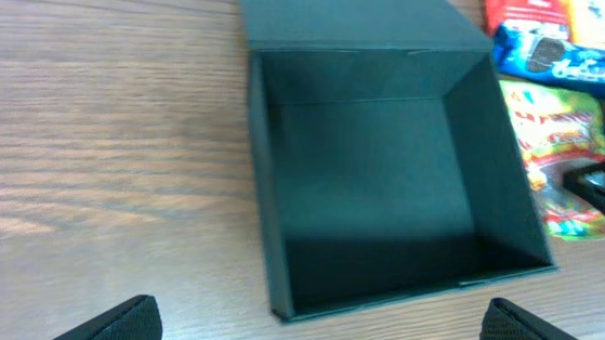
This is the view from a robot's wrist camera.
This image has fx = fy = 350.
How far must I translate sideways so my jaws align with the blue packet at pixel x=538, y=59?
A) left 222 mm
B) right 222 mm
B)
How far in the gripper's pointing direction does the blue packet at pixel x=538, y=59 lie beyond the fingertips?
A) 586 mm
B) 304 mm
B)
Give the vertical distance between the gripper's pointing direction and the blue packet at pixel x=538, y=59 in the hand-mounted camera view.
A) up 37 mm
B) down 37 mm
A)
